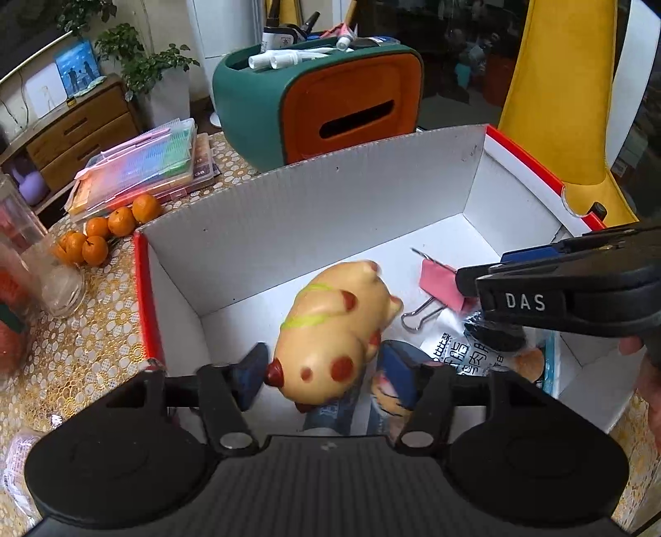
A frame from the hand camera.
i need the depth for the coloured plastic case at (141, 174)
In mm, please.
It's roughly 305 millimetres from the lens.
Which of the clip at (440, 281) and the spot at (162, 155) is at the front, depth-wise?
The clip at (440, 281) is closer.
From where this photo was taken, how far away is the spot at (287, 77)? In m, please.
Somewhere near 0.196 metres.
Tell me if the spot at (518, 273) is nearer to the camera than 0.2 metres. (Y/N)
Y
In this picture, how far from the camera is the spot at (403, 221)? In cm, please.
The camera is 26.8 centimetres from the spot at (403, 221).
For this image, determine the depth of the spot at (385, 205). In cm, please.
It's roughly 24.1 centimetres from the lens.
